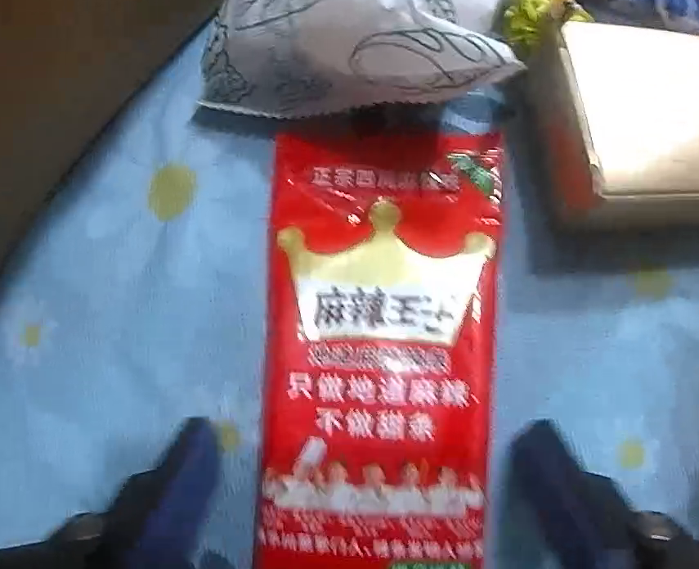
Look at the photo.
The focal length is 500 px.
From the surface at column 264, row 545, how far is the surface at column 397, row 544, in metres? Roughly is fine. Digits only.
0.03
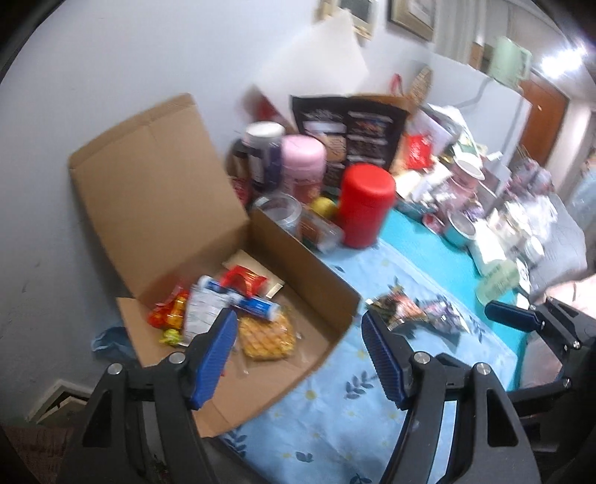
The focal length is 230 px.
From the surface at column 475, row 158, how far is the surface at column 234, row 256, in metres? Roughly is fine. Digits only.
0.79
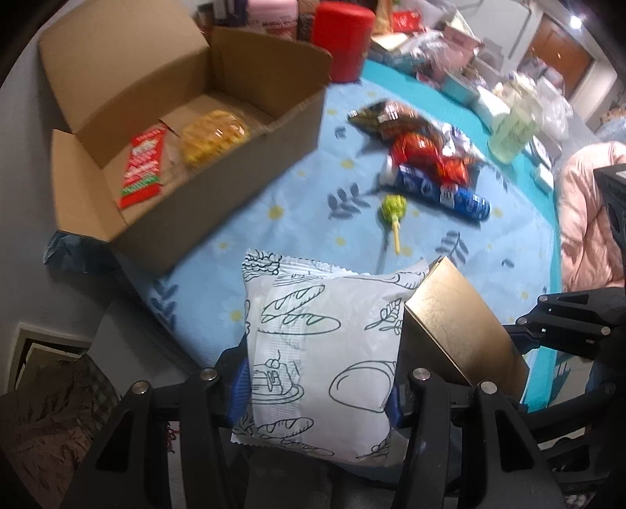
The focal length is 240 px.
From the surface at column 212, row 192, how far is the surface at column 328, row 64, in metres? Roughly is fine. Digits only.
0.16
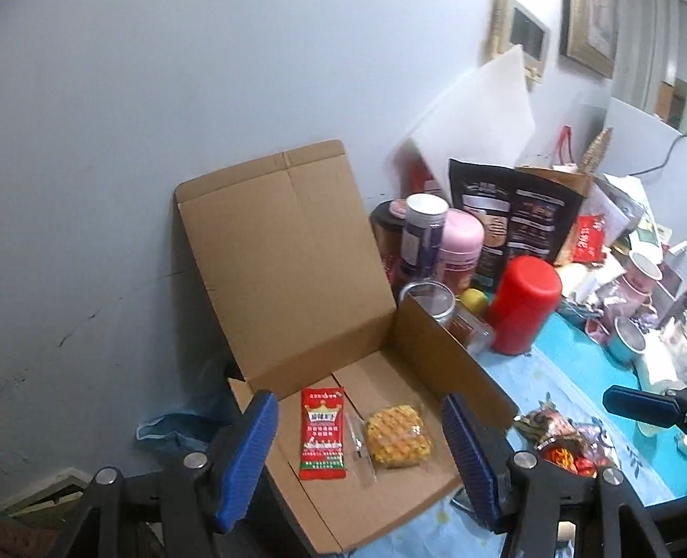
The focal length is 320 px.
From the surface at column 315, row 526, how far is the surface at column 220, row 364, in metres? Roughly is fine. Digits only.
0.35
